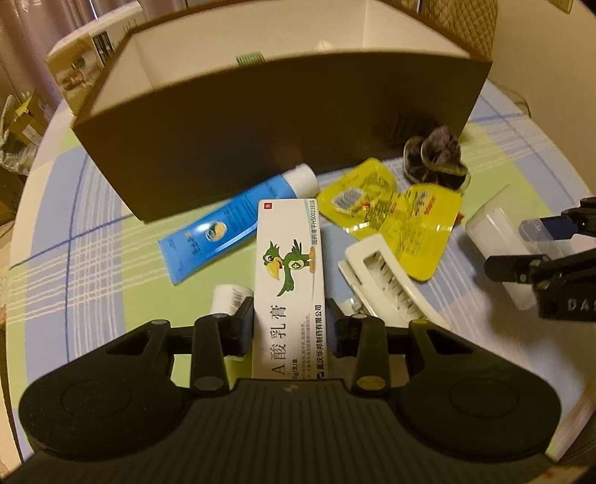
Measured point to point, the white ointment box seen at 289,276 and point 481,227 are 14.2 centimeters apart.
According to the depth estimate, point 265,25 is 30.6 centimeters from the camera.
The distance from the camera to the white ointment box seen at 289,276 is 15.1 centimeters.
